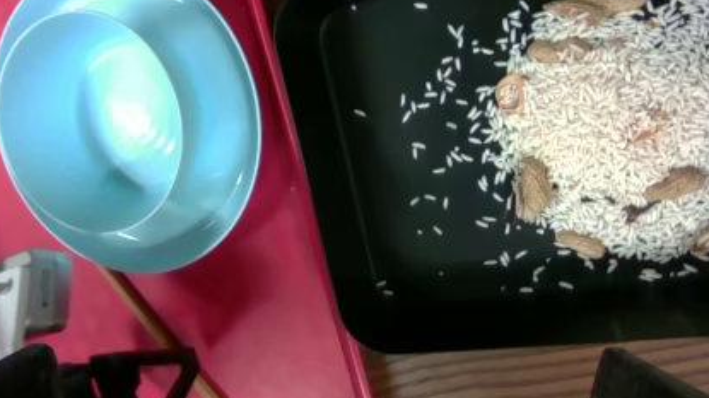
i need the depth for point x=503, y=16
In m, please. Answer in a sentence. Point x=503, y=16 lies at roughly 0.264 meters from the camera.
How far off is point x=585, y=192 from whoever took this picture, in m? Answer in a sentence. Point x=585, y=192 lies at roughly 0.273 meters from the camera.
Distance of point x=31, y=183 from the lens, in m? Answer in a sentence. The camera sees point x=31, y=183 at a depth of 0.306 meters.
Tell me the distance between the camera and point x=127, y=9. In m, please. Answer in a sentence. Point x=127, y=9 is at a depth of 0.299 meters.
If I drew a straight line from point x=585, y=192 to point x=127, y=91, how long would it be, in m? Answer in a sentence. The straight-line distance between point x=585, y=192 and point x=127, y=91 is 0.261 meters.
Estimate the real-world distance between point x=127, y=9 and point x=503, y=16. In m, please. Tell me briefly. Straight-line distance, point x=127, y=9 to point x=503, y=16: 0.203 meters.
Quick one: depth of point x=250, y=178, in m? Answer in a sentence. The estimated depth of point x=250, y=178 from the camera is 0.302 meters.
